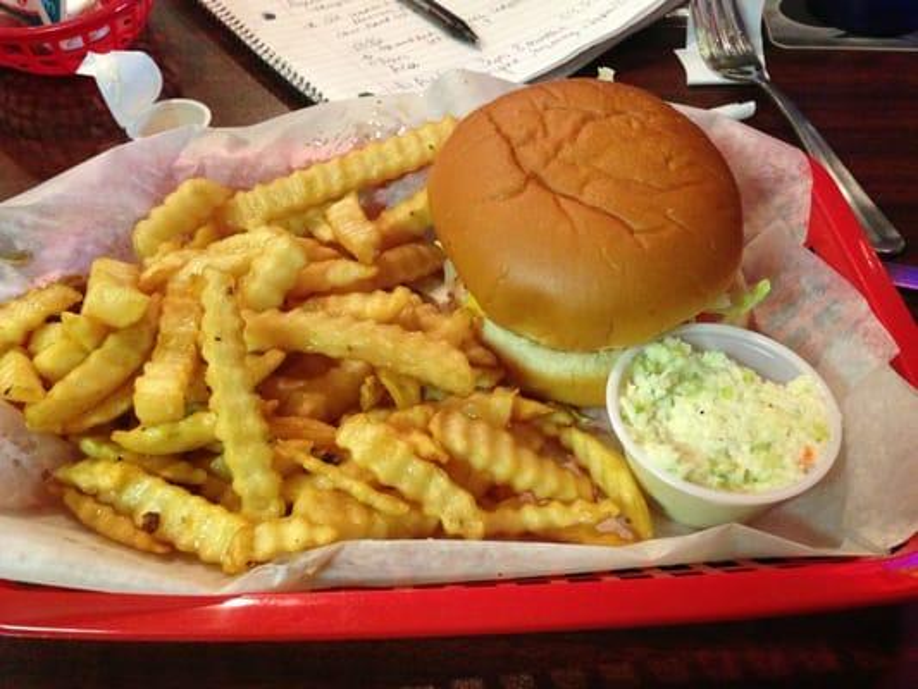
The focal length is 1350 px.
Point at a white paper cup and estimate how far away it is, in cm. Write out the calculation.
Location: (703, 496)
Edges: (660, 507), (787, 348)
Size in the image = √((787 - 660)² + (507 - 348)²) = 203 px
Actual size ≈ 6.6 cm
Depth = focal length · actual size / size in the image = 1350 · 6.6 / 203 = 43.9 cm
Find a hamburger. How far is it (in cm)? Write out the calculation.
Location: (583, 228)
Edges: (572, 403), (593, 80)
Size in the image = √((593 - 572)² + (403 - 80)²) = 324 px
Actual size ≈ 10.9 cm
Depth = focal length · actual size / size in the image = 1350 · 10.9 / 324 = 45.4 cm
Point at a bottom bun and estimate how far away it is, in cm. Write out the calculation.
Location: (552, 367)
Edges: (481, 336), (605, 388)
Size in the image = √((605 - 481)² + (388 - 336)²) = 134 px
Actual size ≈ 4.7 cm
Depth = focal length · actual size / size in the image = 1350 · 4.7 / 134 = 47.4 cm
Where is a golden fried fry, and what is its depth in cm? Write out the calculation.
Location: (236, 402)
Edges: (207, 271), (262, 517)
Size in the image = √((262 - 207)² + (517 - 271)²) = 252 px
Actual size ≈ 7.7 cm
Depth = focal length · actual size / size in the image = 1350 · 7.7 / 252 = 41.2 cm
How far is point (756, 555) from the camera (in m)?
0.425
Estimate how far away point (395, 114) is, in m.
0.544
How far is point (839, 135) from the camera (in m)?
0.616
